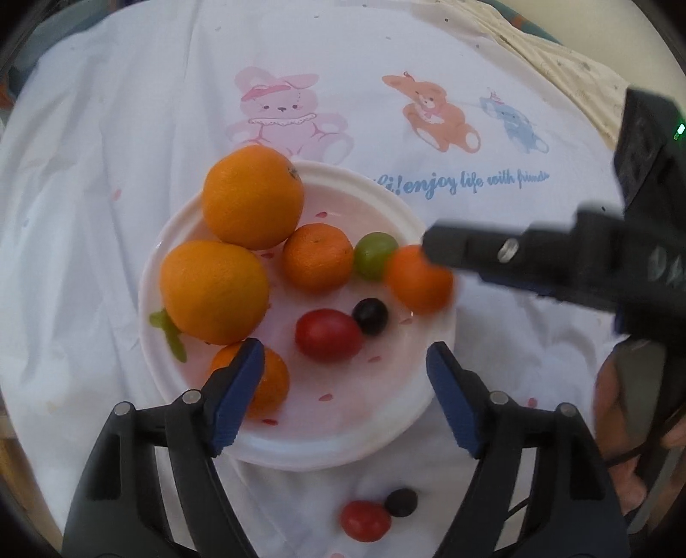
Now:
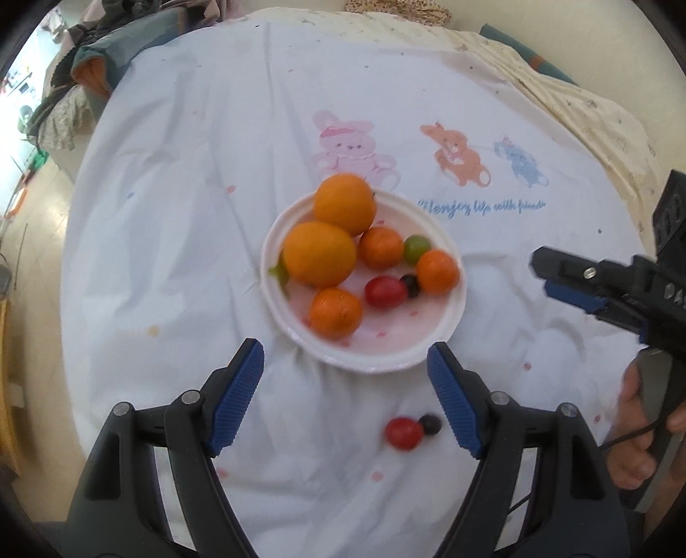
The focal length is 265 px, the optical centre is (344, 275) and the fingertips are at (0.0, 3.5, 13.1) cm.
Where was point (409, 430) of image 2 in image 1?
[372, 518]
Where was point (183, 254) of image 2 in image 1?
[65, 300]
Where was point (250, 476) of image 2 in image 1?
out of view
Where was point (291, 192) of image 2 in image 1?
[190, 184]
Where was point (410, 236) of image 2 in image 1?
[364, 235]
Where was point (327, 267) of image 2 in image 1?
[220, 312]
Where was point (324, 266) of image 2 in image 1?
[214, 311]
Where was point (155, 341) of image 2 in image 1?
[56, 418]
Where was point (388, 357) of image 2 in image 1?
[338, 439]
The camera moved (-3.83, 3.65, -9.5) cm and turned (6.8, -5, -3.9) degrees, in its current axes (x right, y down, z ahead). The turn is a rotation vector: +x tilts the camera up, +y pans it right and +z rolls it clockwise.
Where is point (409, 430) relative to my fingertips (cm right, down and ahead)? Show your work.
In image 1: (372, 518)
Lens distortion: too large to triangulate
Depth by eye ≈ 18.3 cm
Right of the camera ≈ 5.2 cm
Down from the camera ≈ 12.5 cm
Offset = (right, down, depth) − fingertips = (5.2, 12.5, 18.3) − (0.0, 3.5, 13.1) = (5.2, 9.0, 5.2) cm
Between the fingers? no
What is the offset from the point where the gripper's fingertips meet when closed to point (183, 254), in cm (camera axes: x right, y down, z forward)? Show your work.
In image 1: (65, 300)
Lens distortion: too large to triangulate
Depth by eye ≈ 21.2 cm
Right of the camera ≈ -14.9 cm
Down from the camera ≈ -1.9 cm
Offset = (right, down, depth) − fingertips = (-14.9, -1.9, 21.2) − (0.0, 3.5, 13.1) = (-14.9, -5.4, 8.1) cm
Between the fingers? no
